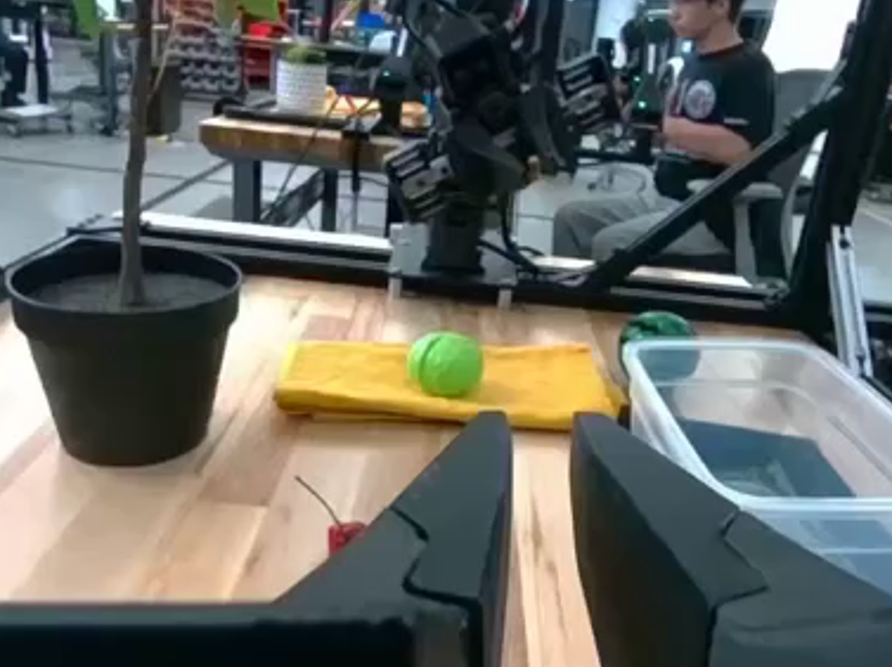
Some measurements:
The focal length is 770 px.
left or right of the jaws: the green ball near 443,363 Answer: left
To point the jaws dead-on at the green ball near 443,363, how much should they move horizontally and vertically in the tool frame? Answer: left: 3.9 cm, then down: 15.4 cm
